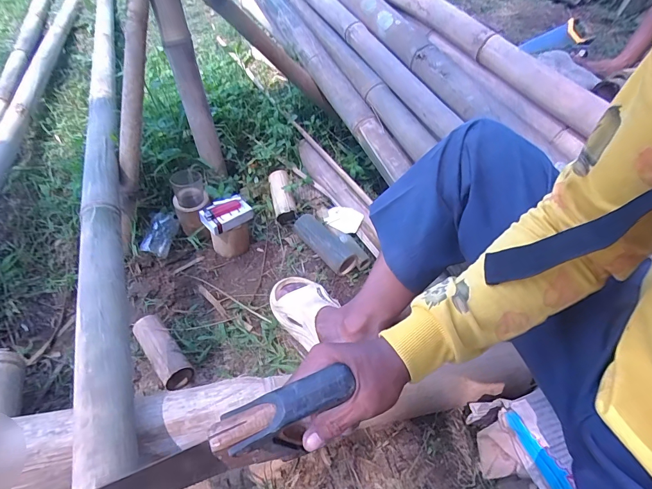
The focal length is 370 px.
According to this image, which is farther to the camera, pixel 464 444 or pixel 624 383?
pixel 464 444

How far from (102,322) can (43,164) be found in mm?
690

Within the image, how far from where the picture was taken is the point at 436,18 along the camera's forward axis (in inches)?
31.40

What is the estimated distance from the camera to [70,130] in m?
0.994

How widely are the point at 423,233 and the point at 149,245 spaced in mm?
604

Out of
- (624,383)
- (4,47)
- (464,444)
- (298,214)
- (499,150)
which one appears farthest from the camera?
(4,47)

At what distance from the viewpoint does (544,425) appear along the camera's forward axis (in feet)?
1.503

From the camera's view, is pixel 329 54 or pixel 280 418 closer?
pixel 280 418

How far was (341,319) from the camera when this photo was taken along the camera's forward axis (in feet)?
2.010

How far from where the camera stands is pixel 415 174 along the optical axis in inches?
23.13

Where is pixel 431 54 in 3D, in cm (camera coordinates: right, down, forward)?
(22.2, -40.1, 77.0)

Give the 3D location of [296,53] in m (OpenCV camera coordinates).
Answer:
(-0.077, -0.493, 0.944)

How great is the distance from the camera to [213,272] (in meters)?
0.830

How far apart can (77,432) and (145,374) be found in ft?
1.023

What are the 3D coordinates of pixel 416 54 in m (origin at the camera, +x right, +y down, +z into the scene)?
(0.195, -0.407, 0.783)

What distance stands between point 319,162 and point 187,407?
67.9 centimetres

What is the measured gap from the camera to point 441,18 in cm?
78.5

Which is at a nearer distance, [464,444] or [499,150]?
[499,150]

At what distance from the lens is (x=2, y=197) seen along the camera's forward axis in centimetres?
85.6

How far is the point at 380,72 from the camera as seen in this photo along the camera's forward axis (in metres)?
0.823

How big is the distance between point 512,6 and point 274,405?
1.995 metres

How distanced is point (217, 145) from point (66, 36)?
1.015 metres

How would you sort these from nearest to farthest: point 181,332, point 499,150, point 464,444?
1. point 499,150
2. point 464,444
3. point 181,332
